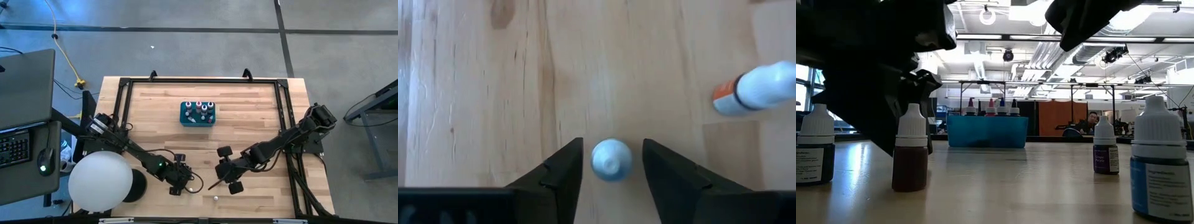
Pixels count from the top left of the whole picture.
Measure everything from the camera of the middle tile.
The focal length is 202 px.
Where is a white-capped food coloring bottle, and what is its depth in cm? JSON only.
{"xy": [611, 158], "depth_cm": 7.5}
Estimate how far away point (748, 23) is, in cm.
12.0
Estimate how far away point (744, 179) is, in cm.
10.9
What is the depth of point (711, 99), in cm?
11.6
